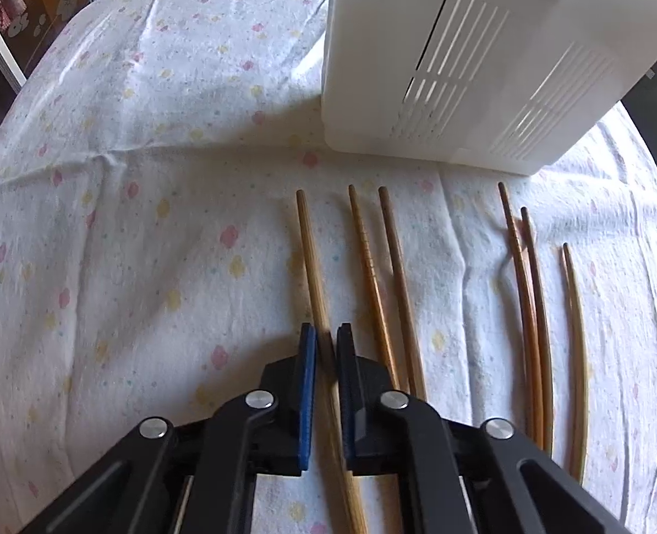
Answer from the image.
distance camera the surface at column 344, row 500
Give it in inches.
4.5in.

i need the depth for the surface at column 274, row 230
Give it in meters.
0.145m.

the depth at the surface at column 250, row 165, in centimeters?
15.4cm.

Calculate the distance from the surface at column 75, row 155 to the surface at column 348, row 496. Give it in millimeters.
220mm.

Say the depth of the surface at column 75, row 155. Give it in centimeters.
14.6cm.

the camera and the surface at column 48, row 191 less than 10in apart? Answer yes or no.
Yes.

